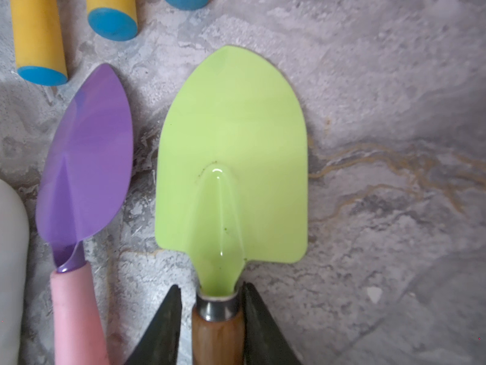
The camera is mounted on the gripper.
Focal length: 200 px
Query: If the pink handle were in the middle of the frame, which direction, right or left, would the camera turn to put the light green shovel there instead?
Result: Right.
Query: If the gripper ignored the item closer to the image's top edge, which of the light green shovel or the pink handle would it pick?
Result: The pink handle.
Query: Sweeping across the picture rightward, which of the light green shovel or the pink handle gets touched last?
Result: The light green shovel.
